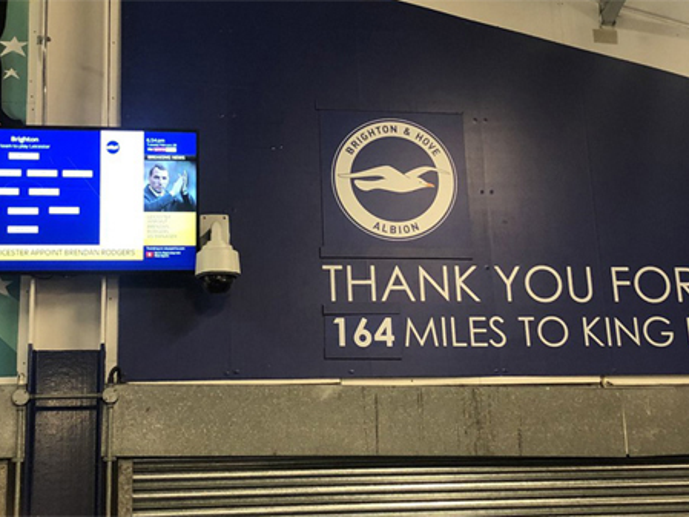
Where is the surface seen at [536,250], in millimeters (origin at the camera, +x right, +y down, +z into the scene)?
(958, -38, 4751)

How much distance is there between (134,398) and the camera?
4238 millimetres

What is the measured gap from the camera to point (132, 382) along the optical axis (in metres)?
4.28

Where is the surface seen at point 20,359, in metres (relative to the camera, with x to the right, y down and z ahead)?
(-1.46, 0.46, 4.25)

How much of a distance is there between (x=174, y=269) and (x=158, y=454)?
828 mm

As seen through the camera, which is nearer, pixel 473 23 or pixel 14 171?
pixel 14 171

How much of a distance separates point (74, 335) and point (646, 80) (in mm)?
3239

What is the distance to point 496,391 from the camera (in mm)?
4471

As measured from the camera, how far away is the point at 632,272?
479 centimetres

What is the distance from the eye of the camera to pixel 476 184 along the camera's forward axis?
15.8ft

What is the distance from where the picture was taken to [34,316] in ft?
14.0

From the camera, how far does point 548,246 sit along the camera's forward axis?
4.76 meters

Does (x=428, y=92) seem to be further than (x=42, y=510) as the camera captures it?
Yes

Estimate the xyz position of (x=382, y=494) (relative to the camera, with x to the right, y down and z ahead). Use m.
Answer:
(0.18, 1.08, 4.34)

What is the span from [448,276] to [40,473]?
208 cm

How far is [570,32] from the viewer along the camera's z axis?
5105 mm

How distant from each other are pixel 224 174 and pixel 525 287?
157 cm

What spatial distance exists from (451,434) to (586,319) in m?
0.91

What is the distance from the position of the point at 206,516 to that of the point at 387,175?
72.0 inches

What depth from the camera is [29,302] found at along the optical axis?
427cm
